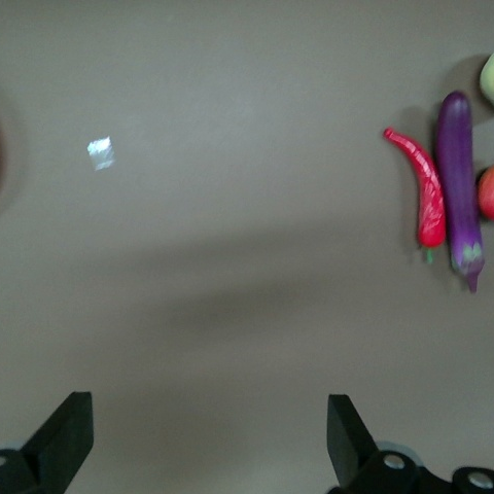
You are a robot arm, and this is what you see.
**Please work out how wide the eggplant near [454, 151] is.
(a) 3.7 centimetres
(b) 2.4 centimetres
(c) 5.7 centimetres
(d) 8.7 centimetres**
a

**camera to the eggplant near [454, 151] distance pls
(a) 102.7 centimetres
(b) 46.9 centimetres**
b

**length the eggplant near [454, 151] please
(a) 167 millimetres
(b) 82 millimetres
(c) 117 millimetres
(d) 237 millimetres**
d

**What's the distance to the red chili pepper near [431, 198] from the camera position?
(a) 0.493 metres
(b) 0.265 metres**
a

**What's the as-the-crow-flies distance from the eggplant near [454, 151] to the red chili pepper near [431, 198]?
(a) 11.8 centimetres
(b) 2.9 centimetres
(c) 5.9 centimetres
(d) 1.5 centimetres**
c

